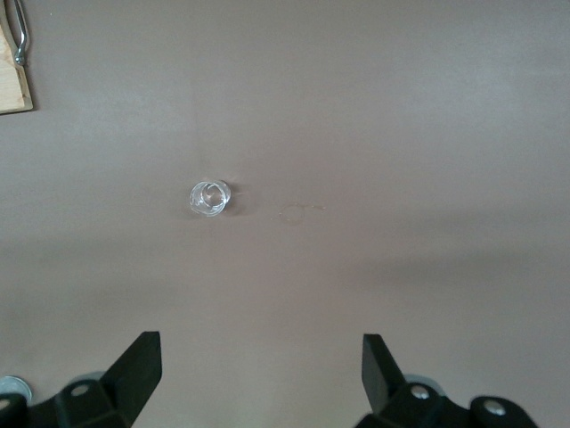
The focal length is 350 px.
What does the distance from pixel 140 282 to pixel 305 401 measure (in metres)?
0.35

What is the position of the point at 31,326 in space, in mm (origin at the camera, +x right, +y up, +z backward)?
(-433, -188, -578)

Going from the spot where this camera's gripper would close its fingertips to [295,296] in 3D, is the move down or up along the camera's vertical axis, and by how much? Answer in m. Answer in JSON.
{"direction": "down", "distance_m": 0.071}

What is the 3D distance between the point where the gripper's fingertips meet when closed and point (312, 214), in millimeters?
377

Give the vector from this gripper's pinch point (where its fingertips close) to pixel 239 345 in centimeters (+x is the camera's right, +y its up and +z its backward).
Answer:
(-7.0, -15.9, -41.4)

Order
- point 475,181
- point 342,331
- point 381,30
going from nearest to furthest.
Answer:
point 381,30 → point 475,181 → point 342,331

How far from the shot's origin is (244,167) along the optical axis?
1.706 ft

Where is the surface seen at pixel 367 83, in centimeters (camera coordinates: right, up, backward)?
(11.5, 19.0, -49.4)

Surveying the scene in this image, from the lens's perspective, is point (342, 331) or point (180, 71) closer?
point (180, 71)

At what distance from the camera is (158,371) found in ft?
0.50

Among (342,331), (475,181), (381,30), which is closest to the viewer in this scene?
(381,30)

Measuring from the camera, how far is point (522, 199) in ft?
1.72

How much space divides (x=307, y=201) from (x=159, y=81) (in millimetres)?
279

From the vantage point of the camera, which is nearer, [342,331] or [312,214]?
[312,214]

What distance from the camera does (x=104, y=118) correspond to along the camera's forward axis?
0.51m

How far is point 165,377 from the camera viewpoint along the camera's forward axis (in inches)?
23.33

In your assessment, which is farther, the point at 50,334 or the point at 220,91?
the point at 50,334

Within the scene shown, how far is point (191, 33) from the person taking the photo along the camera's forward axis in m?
0.48

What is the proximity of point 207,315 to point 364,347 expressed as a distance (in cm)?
46.6

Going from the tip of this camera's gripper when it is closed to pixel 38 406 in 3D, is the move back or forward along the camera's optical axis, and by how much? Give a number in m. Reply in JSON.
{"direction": "back", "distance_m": 0.061}

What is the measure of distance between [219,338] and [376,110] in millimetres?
440

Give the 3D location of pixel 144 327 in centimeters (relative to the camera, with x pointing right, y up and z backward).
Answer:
(-23.9, -18.8, -57.5)

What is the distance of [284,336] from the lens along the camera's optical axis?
22.59 inches

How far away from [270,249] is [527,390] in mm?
505

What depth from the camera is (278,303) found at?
0.56 metres

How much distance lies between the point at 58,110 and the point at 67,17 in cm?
12.9

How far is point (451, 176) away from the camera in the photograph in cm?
51.8
